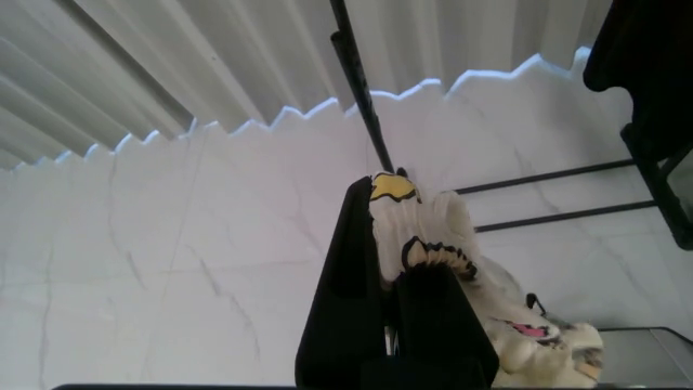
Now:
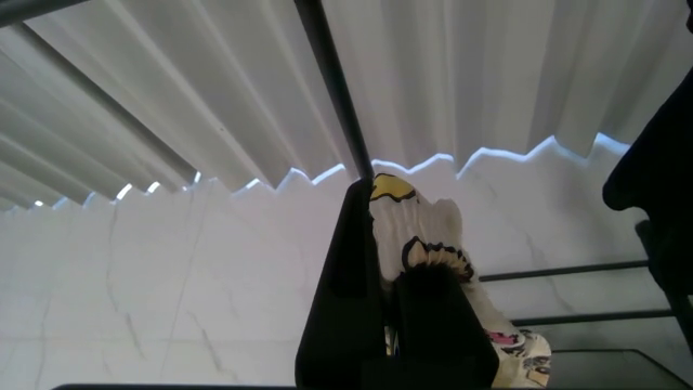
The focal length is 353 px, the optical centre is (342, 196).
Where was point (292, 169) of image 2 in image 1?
[285, 107]
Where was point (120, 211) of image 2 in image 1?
[119, 162]
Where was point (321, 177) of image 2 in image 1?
[313, 111]
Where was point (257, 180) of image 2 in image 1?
[252, 120]
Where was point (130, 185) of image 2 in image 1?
[130, 135]
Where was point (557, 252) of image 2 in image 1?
[544, 160]
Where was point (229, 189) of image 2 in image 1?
[225, 130]
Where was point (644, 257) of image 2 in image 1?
[631, 157]
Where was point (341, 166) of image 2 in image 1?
[333, 99]
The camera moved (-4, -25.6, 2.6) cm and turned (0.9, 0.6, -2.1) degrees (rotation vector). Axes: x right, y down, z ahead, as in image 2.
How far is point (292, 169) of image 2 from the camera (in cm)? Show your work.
Match in image 1: (285, 107)
Lens distortion: small
With the camera's turn undone = (285, 107) rotated by (-0.9, -0.6, 2.1) degrees = (285, 111)
Parallax in y = 111 − 169 = -58 px
Pixels from centre = 111 − 196 = -85 px
Depth = (focal length × move down − pixels from centre × move ahead) ÷ parallax = (353 × (-25.6) − (-85) × 2.6) ÷ (-58) = (-9036.8 − (-221)) ÷ (-58) = -8815.8 ÷ (-58) = 152.0 cm
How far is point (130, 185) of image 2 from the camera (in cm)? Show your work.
Match in image 1: (130, 135)
Lens distortion: small
With the camera's turn undone = (130, 135) rotated by (-0.9, -0.6, 2.1) degrees = (128, 133)
Parallax in y = 133 − 185 = -52 px
Pixels from centre = 133 − 196 = -63 px
Depth = (focal length × move down − pixels from centre × move ahead) ÷ parallax = (353 × (-25.6) − (-63) × 2.6) ÷ (-52) = (-9036.8 − (-163.8)) ÷ (-52) = -8873 ÷ (-52) = 170.6 cm
